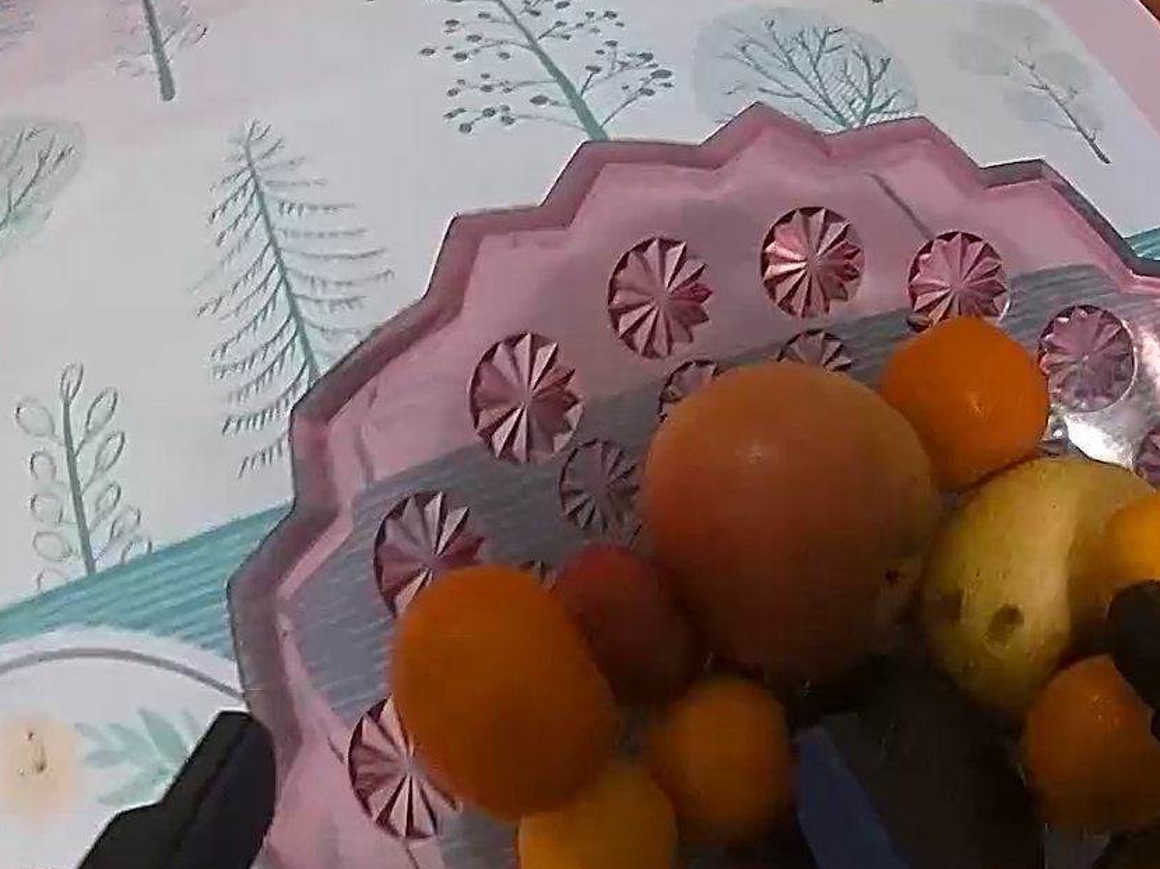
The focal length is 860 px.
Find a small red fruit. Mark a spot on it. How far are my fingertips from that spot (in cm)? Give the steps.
Where the fingertips would meet: pixel (524, 730), depth ~ 13.1 cm
Small red fruit: pixel (628, 615), depth ~ 17.3 cm
Ahead = object depth - fingertip depth = 17.3 - 13.1 = 4.2 cm
Right of the fingertips ~ 2.1 cm
Down from the fingertips ~ -1.3 cm
Distance = sqrt(ahead**2 + right**2 + down**2) = sqrt(4.2**2 + 2.1**2 + (-1.3)**2) = 4.9 cm
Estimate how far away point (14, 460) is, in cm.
23.6
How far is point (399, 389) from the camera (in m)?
0.171
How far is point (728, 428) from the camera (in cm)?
17.2
